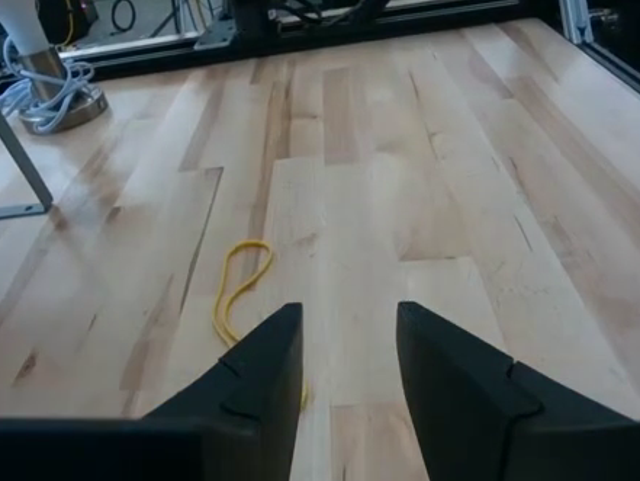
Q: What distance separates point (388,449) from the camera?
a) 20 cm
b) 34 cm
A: a
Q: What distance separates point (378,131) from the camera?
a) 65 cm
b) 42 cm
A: b
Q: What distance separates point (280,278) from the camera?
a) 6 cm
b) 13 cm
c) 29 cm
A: c
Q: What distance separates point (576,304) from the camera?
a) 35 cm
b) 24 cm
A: b
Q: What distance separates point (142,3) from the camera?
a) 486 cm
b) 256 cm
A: a
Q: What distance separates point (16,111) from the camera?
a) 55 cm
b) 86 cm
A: a
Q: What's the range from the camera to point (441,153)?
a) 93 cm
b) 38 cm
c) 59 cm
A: b
